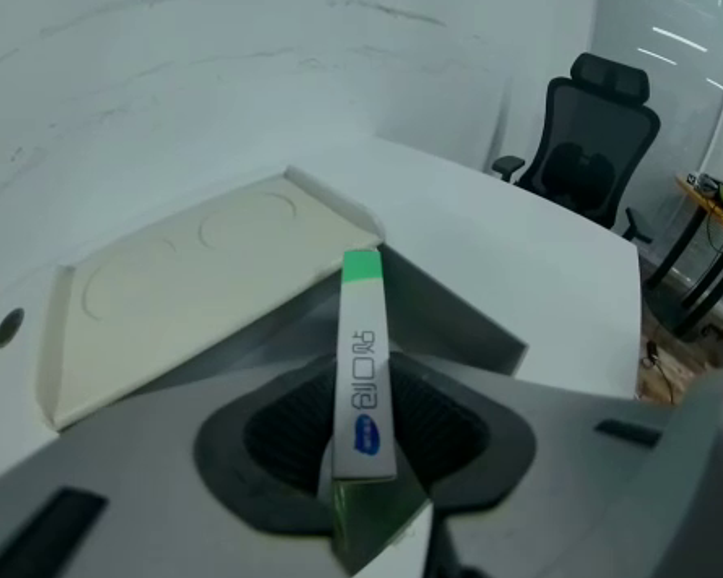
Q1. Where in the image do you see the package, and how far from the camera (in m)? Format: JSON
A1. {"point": [364, 369], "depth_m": 0.11}

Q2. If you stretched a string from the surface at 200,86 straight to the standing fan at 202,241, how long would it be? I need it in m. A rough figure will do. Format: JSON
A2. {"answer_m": null}

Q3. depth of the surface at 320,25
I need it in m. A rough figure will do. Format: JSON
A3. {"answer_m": 0.26}

